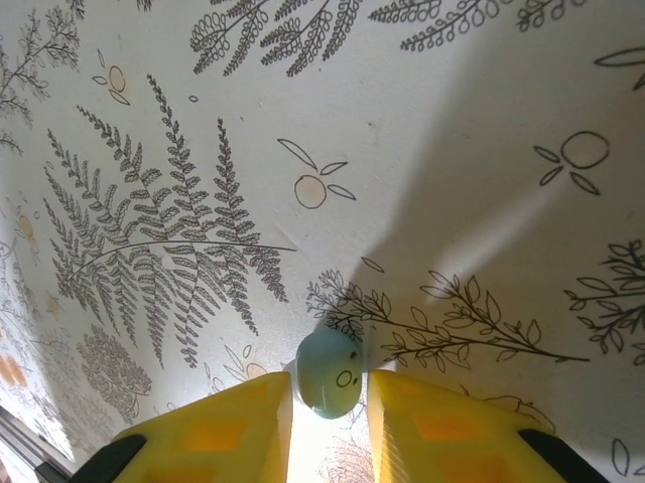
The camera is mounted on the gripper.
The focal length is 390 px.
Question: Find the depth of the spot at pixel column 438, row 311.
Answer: Around 8.1 cm

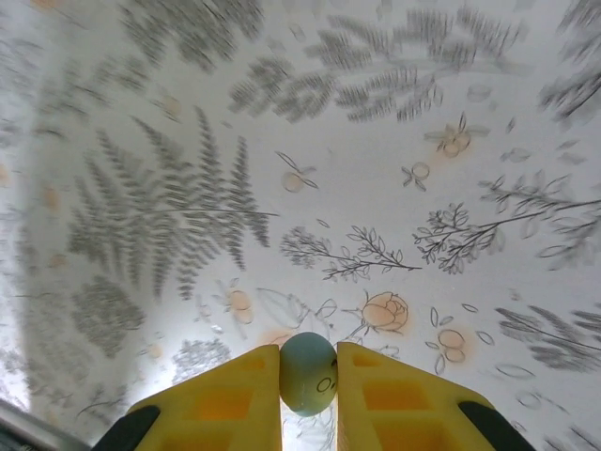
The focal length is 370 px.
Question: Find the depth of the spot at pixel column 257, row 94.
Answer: Around 15.4 cm

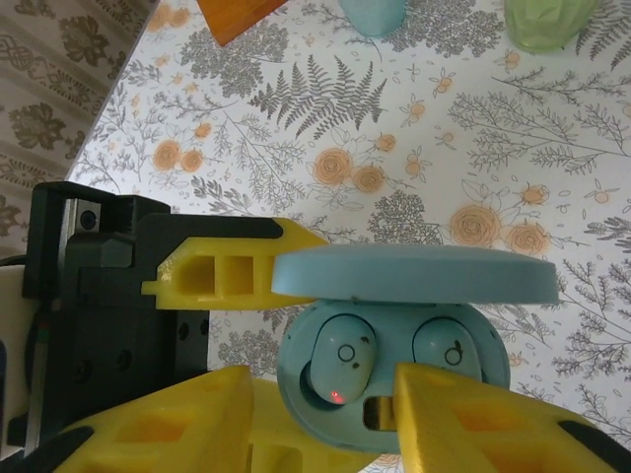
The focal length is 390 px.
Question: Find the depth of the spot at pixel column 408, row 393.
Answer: Around 7.9 cm

